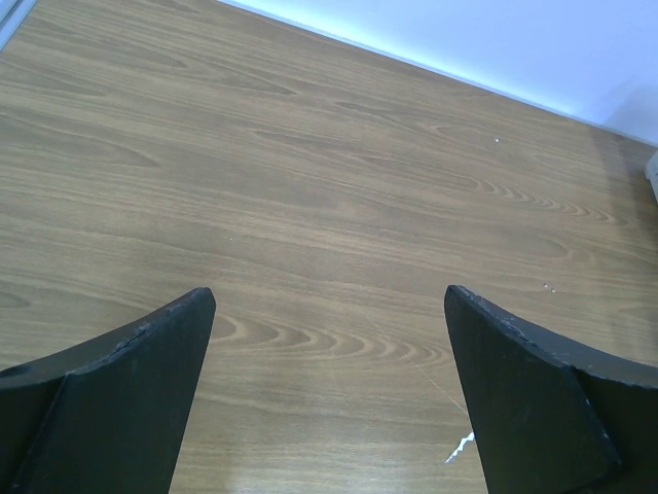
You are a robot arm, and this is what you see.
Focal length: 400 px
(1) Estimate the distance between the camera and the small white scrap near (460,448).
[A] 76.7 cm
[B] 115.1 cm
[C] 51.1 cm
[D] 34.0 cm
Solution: D
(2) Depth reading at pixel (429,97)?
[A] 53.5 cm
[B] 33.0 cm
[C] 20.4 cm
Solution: A
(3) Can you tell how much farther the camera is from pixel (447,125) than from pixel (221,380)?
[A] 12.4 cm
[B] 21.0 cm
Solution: B
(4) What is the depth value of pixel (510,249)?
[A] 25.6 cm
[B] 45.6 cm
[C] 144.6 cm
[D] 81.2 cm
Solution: B
